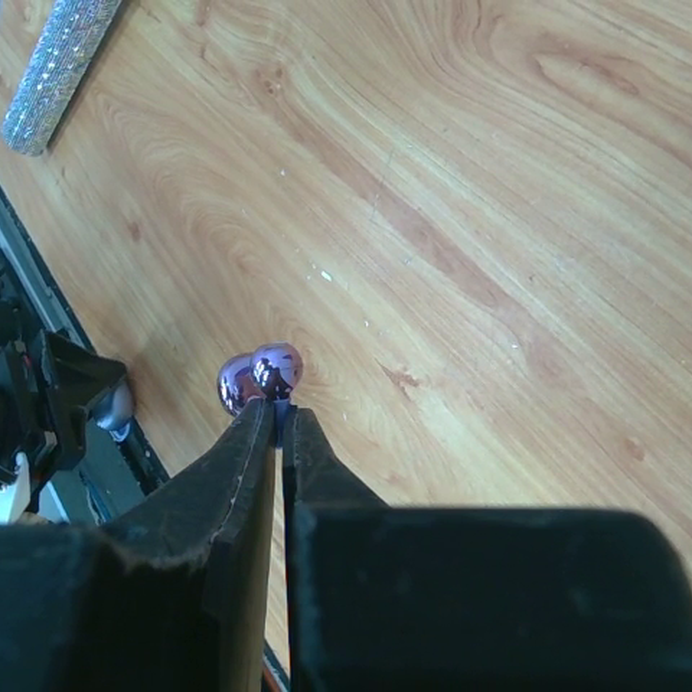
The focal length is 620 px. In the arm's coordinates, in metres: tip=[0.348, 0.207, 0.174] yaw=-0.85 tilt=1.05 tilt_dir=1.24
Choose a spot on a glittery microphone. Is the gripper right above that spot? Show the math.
Glittery microphone: at (80, 39)
Spot straight below the gripper: (536, 374)
Gap right in the picture ≈ -0.339 m
Gap up in the picture ≈ 0.241 m
Picture right, in the arm's axes = (cos(yaw), sin(yaw)) = (cos(-0.85), sin(-0.85)) = (0.660, -0.751)
Picture up, in the arm's axes = (-sin(yaw), cos(yaw)) = (0.751, 0.660)
Move = gap right × picture right + gap up × picture up = -0.339 × (0.660, -0.751) + 0.241 × (0.751, 0.660) = (-0.043, 0.414) m
Target = tip + move = (0.348, 0.207) + (-0.043, 0.414) = (0.305, 0.621) m
Distance to move = √((-0.043)² + 0.414²) = 0.416 m
Lined up (within 0.02 m)? 0.416 ≥ 0.02, so no
